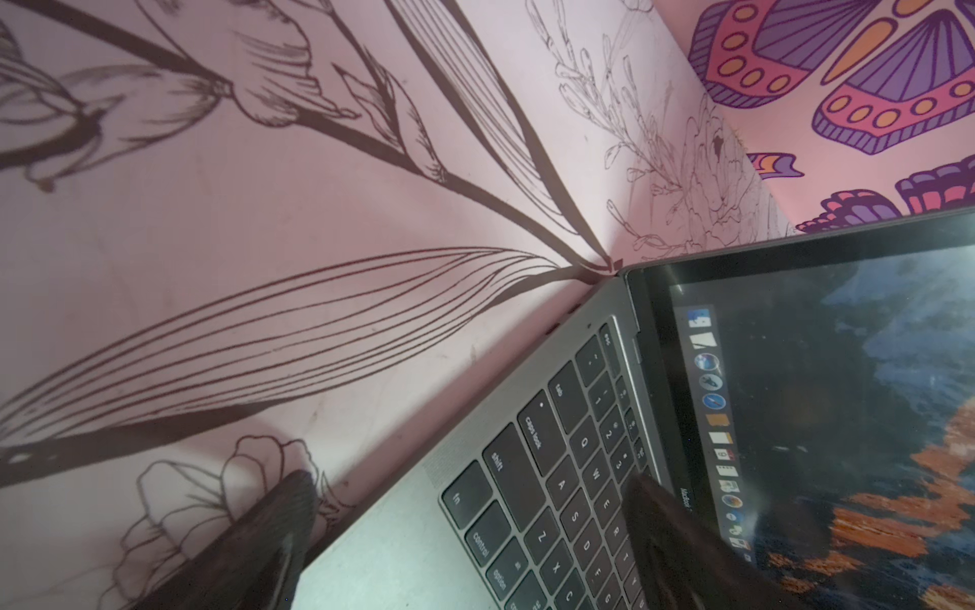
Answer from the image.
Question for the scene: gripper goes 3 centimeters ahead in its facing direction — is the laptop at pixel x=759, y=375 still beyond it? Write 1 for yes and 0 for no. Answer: 1
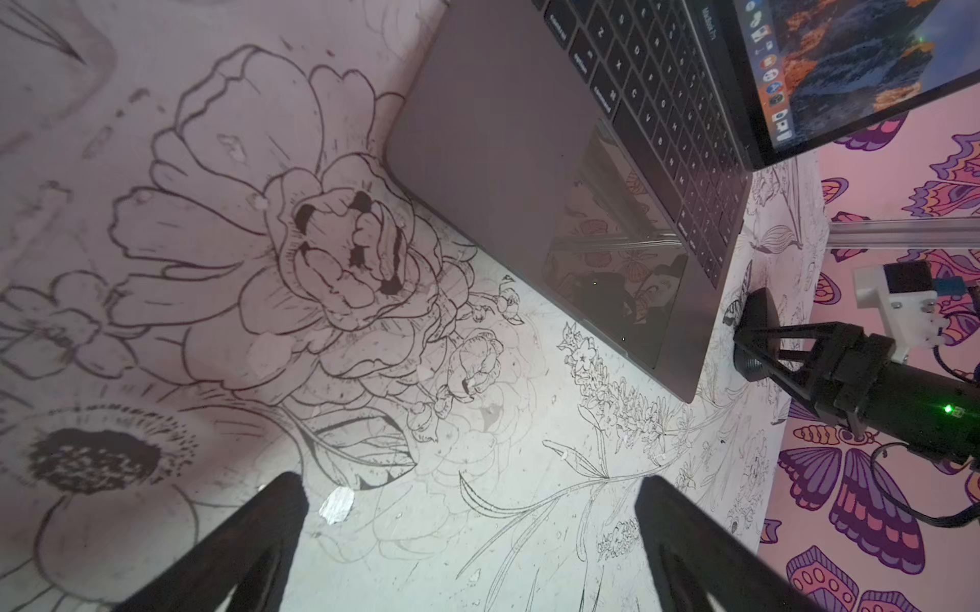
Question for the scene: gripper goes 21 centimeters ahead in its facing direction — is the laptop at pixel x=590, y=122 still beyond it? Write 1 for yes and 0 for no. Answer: 0
